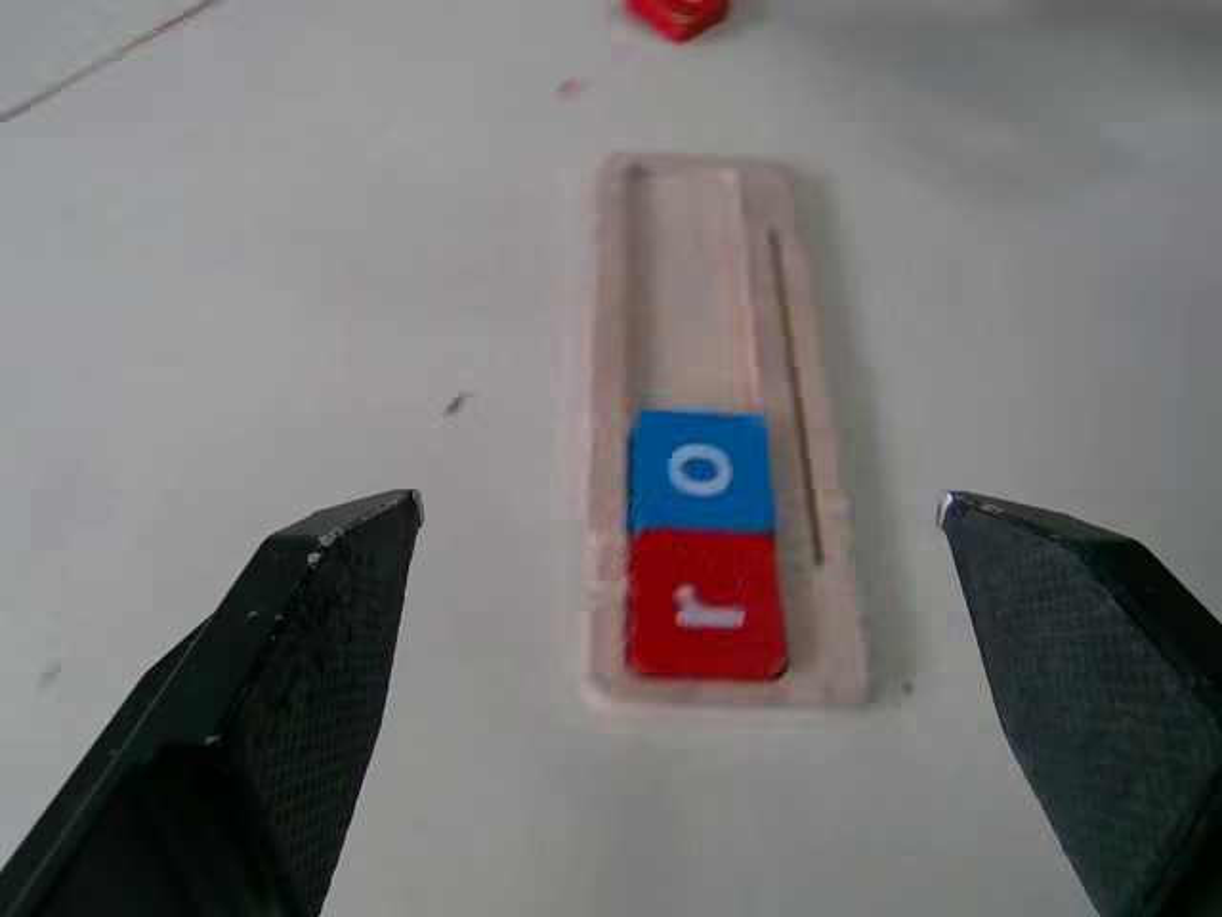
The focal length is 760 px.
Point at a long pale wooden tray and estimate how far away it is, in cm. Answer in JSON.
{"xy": [701, 306], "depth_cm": 20.8}
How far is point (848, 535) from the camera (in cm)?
17.3
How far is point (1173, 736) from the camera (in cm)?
6.1
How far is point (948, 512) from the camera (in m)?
0.10
